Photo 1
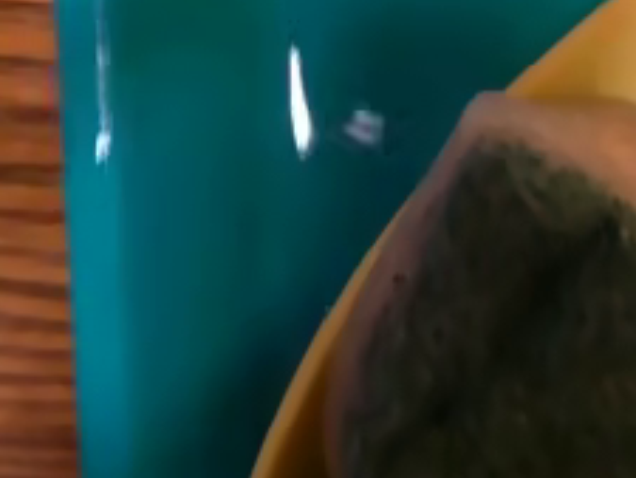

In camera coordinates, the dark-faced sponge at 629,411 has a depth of 2.7 inches.
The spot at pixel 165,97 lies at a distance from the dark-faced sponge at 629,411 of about 2.2 inches.
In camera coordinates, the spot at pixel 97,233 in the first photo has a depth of 3.9 inches.
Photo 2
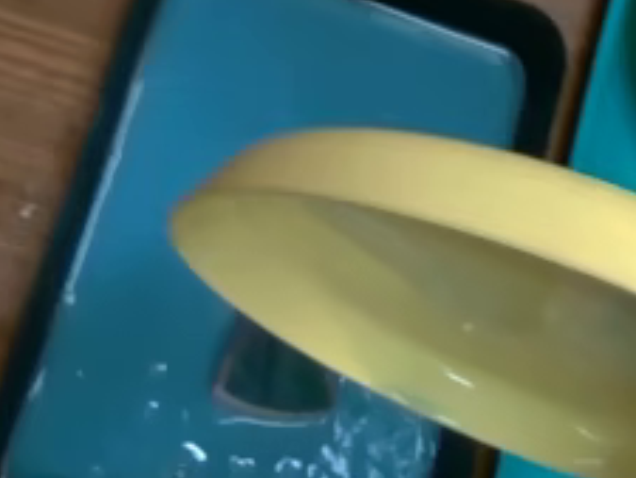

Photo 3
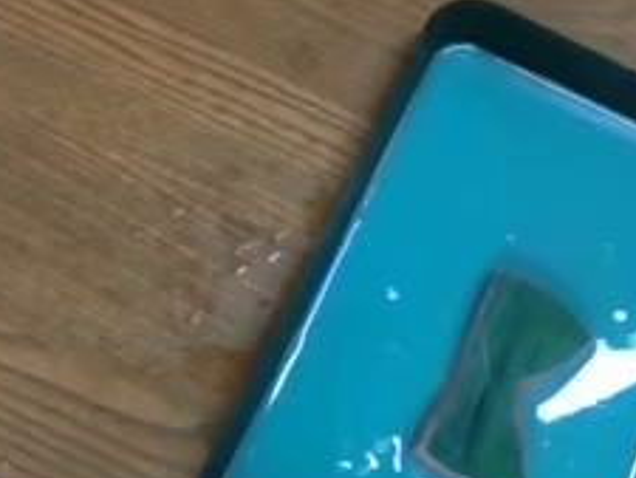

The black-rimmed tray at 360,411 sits 16.4 inches from the camera.
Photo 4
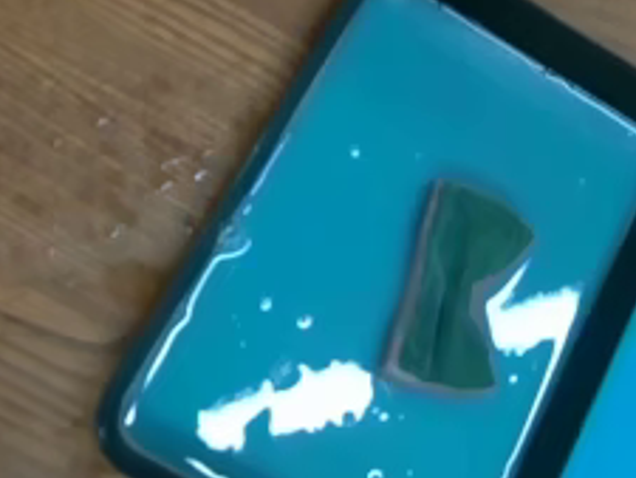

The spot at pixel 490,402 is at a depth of 16.8 inches.
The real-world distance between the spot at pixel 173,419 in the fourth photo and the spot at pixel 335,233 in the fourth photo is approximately 4.3 inches.
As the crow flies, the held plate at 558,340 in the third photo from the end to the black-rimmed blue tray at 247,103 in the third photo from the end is 8.4 inches.
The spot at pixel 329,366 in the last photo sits 16.5 inches from the camera.
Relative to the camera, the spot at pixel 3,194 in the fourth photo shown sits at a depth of 16.4 inches.
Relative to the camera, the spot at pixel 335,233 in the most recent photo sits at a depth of 16.9 inches.
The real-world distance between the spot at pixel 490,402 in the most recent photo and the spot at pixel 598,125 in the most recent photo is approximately 5.9 inches.
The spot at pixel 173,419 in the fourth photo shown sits 16.0 inches from the camera.
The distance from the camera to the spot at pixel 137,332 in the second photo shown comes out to 15.6 inches.
